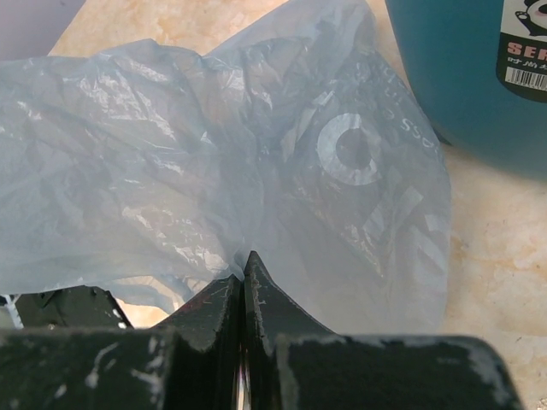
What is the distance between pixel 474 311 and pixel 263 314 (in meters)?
0.226

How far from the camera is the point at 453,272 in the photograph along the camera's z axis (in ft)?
0.875

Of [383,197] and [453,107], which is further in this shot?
[383,197]

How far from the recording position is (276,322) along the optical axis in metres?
0.079

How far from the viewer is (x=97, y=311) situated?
0.388 m

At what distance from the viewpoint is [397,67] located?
0.324 m

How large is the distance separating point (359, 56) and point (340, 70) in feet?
0.071

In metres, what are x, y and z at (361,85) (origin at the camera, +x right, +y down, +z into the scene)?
(0.067, -0.091, 0.286)

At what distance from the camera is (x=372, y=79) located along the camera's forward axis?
28.9 cm

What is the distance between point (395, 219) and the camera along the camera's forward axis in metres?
0.267

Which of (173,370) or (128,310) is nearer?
(173,370)

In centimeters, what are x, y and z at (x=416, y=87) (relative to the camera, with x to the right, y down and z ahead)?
(8.7, -7.1, 22.8)

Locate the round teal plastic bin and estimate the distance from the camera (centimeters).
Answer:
(446, 85), 18.3 centimeters

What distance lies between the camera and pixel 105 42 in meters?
0.512

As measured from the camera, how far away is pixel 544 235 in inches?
9.90

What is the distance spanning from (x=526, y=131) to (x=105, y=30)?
21.46 inches

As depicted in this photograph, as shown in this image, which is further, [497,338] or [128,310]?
[128,310]

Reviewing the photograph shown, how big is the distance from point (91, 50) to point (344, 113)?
42.8cm
